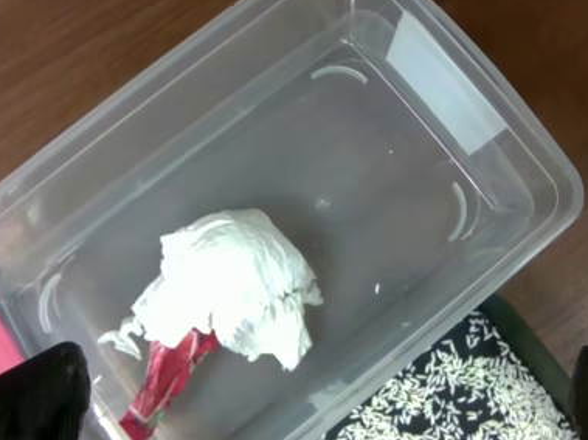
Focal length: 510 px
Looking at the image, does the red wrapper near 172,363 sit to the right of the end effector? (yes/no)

No.

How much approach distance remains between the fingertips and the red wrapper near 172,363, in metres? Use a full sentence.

The fingertips would draw level with the red wrapper near 172,363 after a forward move of 0.156 m.

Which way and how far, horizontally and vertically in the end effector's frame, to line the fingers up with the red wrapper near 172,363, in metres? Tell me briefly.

Move the gripper 0.094 m left and 0.151 m down.

